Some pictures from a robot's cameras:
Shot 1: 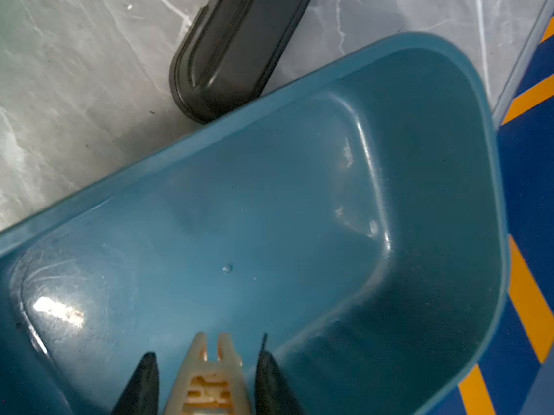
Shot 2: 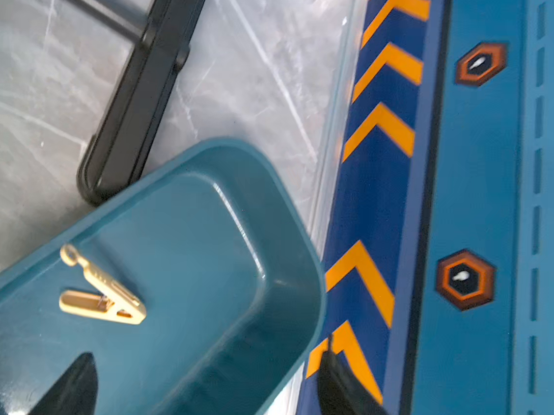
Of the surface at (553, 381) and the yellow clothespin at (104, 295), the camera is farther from the surface at (553, 381).
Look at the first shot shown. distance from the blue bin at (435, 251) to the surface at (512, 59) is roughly 6.4 in
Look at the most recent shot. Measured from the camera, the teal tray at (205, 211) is 10.9 in away.
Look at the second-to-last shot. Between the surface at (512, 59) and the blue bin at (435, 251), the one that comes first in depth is the blue bin at (435, 251).
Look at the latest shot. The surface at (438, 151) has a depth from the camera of 14.6 in.
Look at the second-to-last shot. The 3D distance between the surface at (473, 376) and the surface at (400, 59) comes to 10.2 in.
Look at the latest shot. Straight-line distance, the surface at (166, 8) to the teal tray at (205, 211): 6.0 in.
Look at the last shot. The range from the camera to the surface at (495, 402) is 11.2 in.
